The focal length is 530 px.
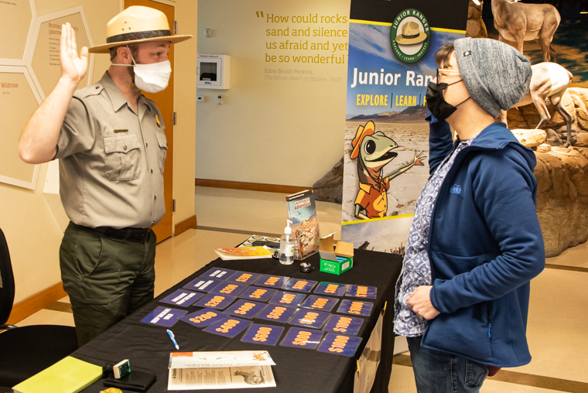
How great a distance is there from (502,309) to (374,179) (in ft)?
6.58

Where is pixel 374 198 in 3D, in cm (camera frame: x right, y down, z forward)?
(51, 1, 340)

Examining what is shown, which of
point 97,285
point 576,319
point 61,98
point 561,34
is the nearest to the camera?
point 61,98

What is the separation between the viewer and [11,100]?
3.37m

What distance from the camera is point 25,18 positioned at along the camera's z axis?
11.2ft

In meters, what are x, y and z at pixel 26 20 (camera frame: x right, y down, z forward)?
(-1.72, -1.13, 3.42)

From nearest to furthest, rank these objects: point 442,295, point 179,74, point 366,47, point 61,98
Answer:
point 442,295 < point 61,98 < point 366,47 < point 179,74

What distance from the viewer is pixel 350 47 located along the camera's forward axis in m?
3.26

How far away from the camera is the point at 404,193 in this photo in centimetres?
344

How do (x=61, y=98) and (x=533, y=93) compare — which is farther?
(x=533, y=93)

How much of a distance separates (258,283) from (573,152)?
5.23 meters

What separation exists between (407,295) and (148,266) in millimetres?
1126

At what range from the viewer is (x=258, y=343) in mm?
1656

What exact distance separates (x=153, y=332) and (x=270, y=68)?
6717mm

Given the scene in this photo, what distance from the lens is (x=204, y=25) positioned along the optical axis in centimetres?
817

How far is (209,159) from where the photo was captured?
8559 mm

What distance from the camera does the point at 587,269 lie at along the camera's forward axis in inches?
205

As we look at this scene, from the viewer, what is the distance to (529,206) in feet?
4.38

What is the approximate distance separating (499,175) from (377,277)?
1086mm

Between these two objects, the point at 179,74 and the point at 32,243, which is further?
the point at 179,74

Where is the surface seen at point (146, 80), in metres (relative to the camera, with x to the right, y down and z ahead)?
(-0.57, -0.45, 2.06)

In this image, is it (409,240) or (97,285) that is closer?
(409,240)

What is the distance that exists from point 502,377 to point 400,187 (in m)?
1.27
